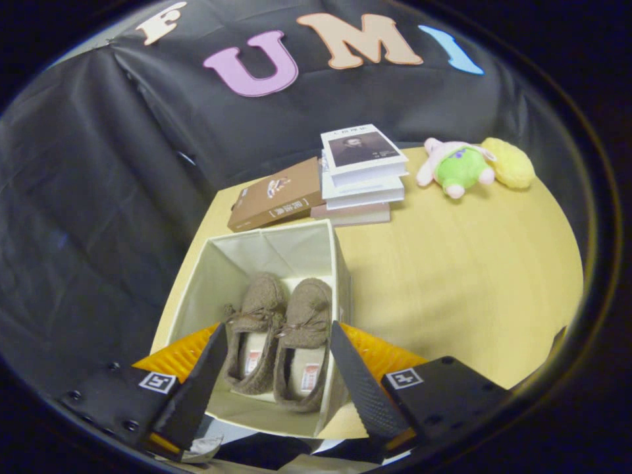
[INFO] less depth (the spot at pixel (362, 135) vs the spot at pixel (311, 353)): The spot at pixel (311, 353)
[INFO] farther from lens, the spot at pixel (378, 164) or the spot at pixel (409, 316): The spot at pixel (378, 164)
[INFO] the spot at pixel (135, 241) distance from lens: 54.3 centimeters
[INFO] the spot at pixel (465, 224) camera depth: 38.2 centimeters
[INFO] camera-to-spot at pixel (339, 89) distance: 59.1 centimeters
